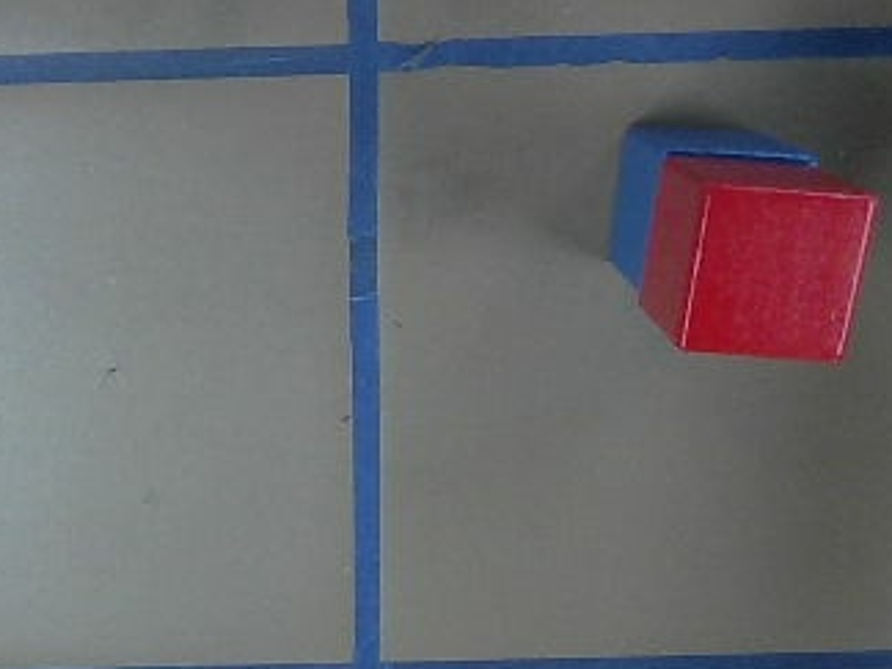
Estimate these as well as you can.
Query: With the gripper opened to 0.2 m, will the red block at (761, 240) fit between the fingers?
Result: Yes
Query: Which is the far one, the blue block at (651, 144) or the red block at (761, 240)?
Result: The blue block
